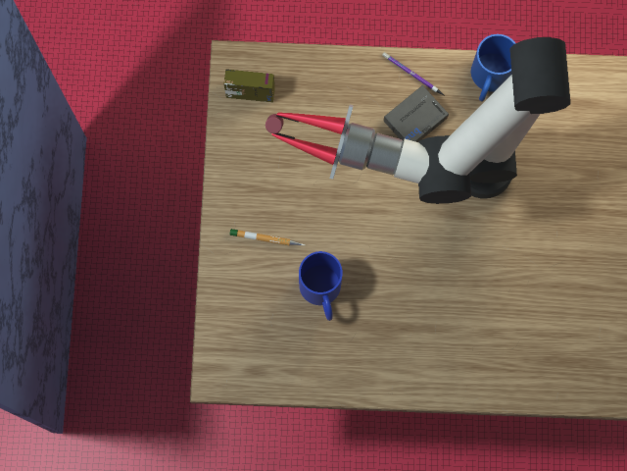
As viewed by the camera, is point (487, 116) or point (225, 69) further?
point (225, 69)

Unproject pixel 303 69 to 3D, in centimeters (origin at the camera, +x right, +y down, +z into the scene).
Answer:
(-1.8, -29.5, 237.8)

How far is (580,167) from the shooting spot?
233.9cm

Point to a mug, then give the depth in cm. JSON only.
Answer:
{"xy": [492, 63], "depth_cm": 237.8}

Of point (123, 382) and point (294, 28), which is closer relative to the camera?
point (123, 382)

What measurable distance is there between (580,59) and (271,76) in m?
0.555

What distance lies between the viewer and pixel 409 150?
6.579ft

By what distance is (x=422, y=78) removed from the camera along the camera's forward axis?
7.792 ft

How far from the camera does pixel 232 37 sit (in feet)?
10.137

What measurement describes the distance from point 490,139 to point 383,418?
1100 mm

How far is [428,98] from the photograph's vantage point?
2.339 meters

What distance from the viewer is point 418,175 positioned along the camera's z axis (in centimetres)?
201.0

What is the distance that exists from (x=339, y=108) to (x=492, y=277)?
1.311 ft

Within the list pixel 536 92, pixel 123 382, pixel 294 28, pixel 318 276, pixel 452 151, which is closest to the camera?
pixel 536 92

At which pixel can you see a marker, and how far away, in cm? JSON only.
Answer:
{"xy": [264, 237], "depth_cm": 229.5}

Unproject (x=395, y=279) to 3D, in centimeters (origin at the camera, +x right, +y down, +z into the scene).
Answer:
(14.0, 7.5, 229.1)

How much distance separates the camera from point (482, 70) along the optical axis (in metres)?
2.296

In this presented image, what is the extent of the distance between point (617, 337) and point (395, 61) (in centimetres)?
61.6

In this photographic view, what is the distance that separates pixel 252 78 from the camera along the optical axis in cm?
229.6
